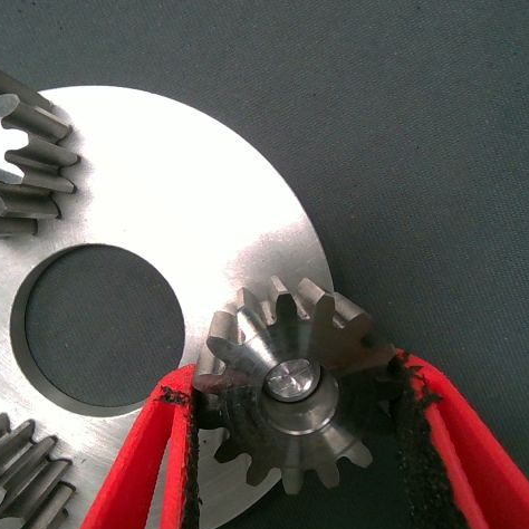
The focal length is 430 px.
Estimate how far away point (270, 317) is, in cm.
8.5
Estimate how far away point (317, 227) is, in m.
0.122
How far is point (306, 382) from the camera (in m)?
0.088
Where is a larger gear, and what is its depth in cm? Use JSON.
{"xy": [296, 387], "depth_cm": 8.8}
